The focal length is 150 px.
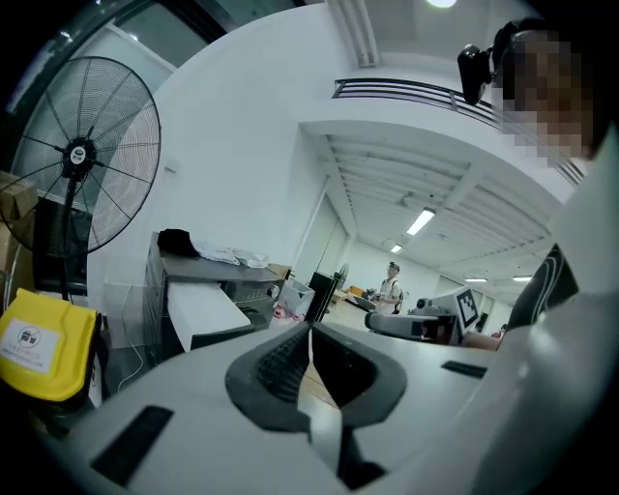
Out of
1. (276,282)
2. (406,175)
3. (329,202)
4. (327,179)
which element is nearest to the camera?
(276,282)

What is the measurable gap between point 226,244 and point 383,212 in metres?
3.183

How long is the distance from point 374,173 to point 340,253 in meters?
3.300

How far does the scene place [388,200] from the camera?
259.7 cm

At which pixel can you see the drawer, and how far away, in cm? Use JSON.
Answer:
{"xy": [204, 312], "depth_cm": 31.2}

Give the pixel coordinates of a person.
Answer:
[392,287]

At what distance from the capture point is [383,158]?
1.724 m

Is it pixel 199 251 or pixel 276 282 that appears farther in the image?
pixel 276 282

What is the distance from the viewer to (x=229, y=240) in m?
1.235

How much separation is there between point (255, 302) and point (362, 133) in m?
1.808

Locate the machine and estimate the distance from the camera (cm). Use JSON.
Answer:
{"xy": [243, 291], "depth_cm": 54.7}

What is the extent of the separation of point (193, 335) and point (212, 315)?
0.306 ft

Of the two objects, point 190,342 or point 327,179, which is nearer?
point 190,342

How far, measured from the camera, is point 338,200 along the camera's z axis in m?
3.204

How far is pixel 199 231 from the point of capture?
968mm

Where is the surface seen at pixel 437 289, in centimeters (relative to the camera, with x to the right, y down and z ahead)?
(459.0, 145.4, 413.5)

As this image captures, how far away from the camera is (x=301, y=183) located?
186.5 cm

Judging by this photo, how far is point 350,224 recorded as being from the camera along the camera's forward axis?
4518mm

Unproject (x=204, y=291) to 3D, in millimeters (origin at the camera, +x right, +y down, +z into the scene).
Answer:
(-328, 134, 392)

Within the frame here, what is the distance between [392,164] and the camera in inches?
68.35
